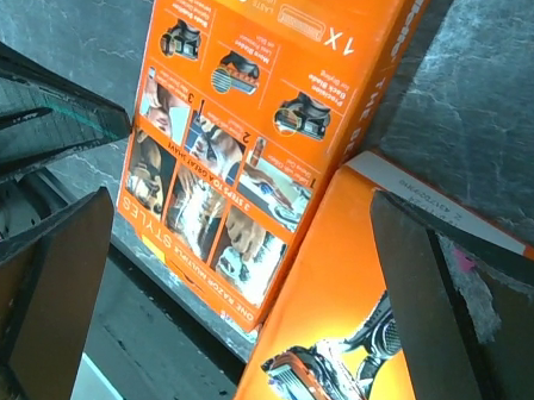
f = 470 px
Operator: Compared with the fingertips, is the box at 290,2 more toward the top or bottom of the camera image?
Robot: top
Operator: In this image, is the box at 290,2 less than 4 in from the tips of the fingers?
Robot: yes
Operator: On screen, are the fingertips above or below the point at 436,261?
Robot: above
